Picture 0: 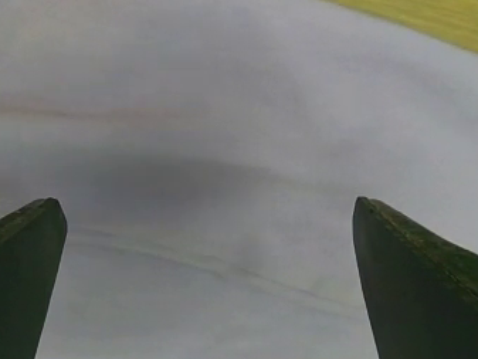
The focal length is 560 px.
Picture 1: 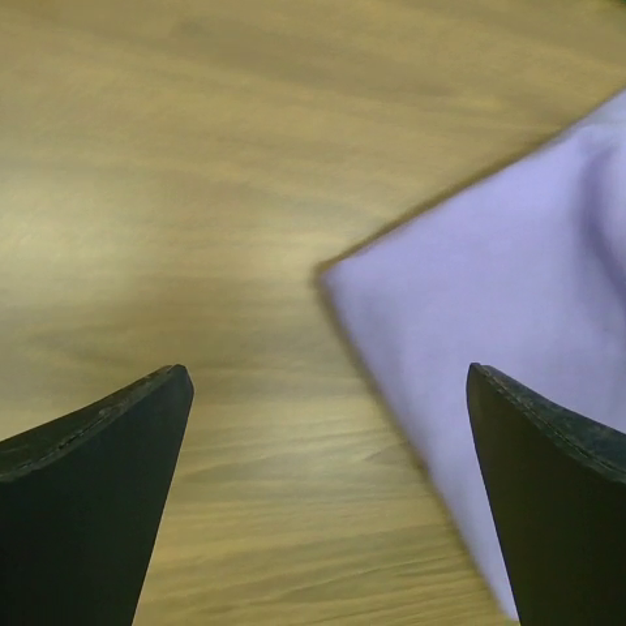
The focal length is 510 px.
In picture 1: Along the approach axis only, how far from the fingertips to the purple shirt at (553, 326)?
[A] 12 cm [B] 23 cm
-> [A]
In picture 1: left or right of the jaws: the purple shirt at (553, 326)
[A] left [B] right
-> [B]
